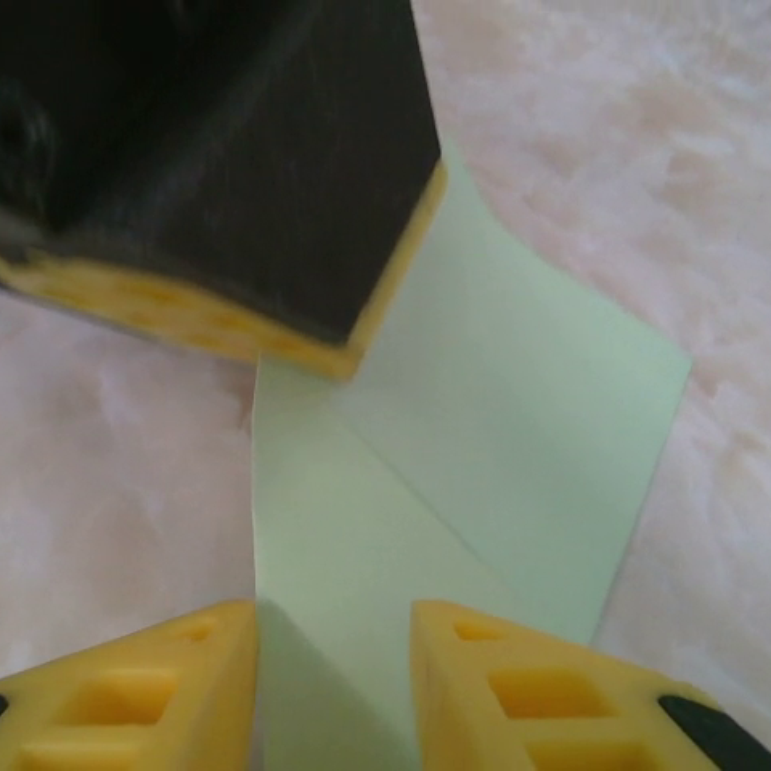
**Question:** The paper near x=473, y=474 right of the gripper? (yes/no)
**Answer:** yes

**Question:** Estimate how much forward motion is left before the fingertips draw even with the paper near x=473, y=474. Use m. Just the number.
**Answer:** 0.056

